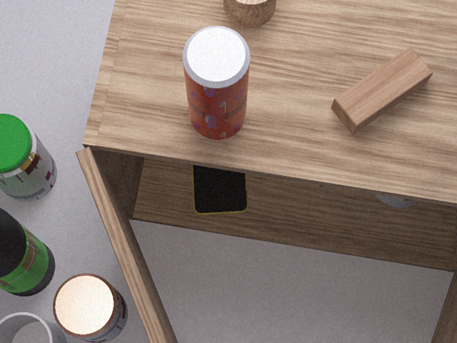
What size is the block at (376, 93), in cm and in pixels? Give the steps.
Actual span ≈ 9.4 cm
Endpoints: (340, 119), (423, 61)
Apparent span = √((423 - 340)² + (119 - 61)²) = 101 px
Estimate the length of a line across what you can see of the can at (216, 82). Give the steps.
Actual span ≈ 5.0 cm
Endpoints: (186, 82), (248, 82)
Apparent span = 248 - 186 = 62 px
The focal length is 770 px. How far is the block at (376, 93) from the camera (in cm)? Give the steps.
Depth = focal length × actual span / apparent span = 770 × 9.4 / 101 = 71.7 cm
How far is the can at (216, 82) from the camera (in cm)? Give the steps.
Depth = focal length × actual span / apparent span = 770 × 5.0 / 62 = 62.1 cm
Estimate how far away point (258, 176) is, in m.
1.02
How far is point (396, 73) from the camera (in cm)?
70.9
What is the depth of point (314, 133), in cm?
72.0
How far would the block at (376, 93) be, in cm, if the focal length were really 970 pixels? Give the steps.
Depth = focal length × actual span / apparent span = 970 × 9.4 / 101 = 90.3 cm
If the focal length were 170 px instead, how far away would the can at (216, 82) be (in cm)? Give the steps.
Depth = focal length × actual span / apparent span = 170 × 5.0 / 62 = 13.7 cm
